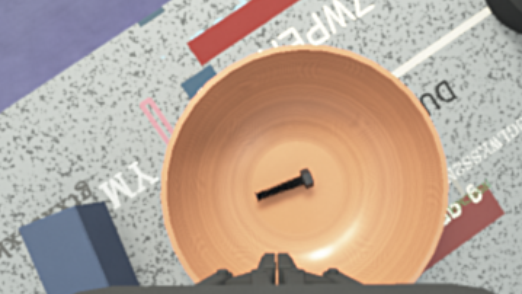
Image up/down needed from the gripper's centerline for the bowl near (291,131)	Up
Image up/down needed from the gripper's centerline for the bolt near (288,185)	Up
Image up/down needed from the gripper's centerline for the surface at (404,51)	Up
Image up/down needed from the gripper's centerline for the surface at (35,168)	Up
Image up/down needed from the gripper's centerline for the surface at (99,237)	Up
fingertips → the block near (77,251)	12 cm
